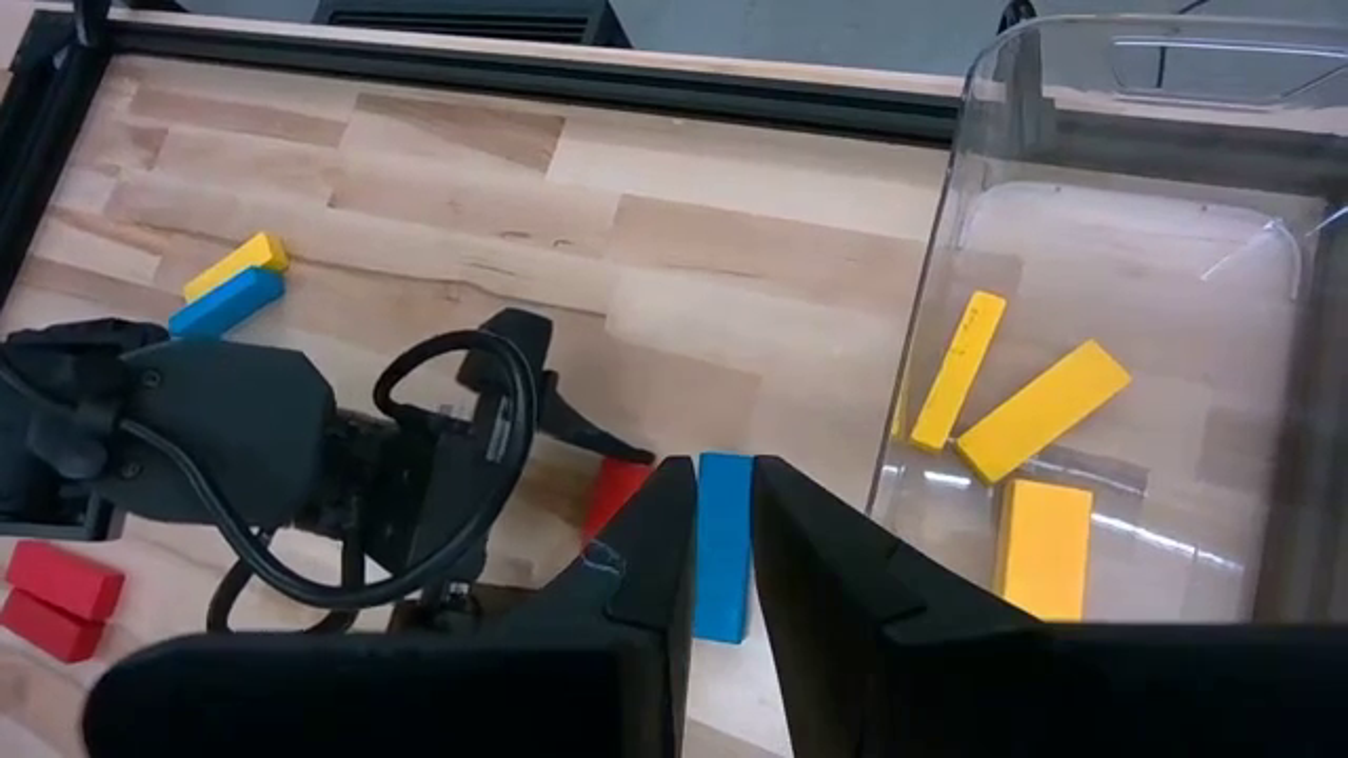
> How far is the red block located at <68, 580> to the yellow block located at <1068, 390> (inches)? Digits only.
24.1
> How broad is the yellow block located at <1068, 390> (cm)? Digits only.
2.5
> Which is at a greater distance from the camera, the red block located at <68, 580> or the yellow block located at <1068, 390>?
red block
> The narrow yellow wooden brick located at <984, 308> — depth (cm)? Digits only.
31.3
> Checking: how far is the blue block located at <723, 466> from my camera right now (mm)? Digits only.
344
